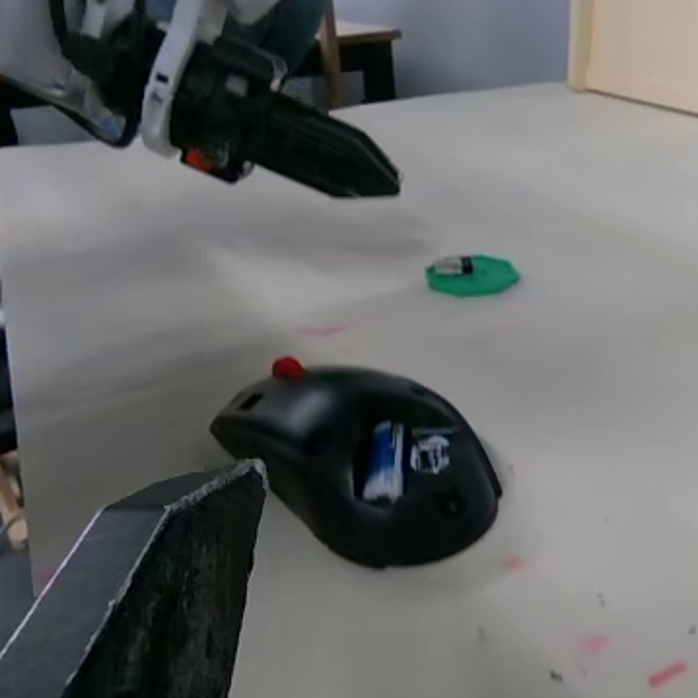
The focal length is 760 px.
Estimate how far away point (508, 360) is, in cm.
32.2
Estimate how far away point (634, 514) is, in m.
0.236
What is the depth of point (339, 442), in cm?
23.2
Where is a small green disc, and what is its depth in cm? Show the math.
Location: (494, 275)
Edge pixels: (429, 280), (516, 272)
Apparent size = √((516 - 429)² + (280 - 272)²) = 87 px
Actual size ≈ 4.6 cm
Depth = focal length · actual size / apparent size = 760 · 4.6 / 87 = 40.2 cm
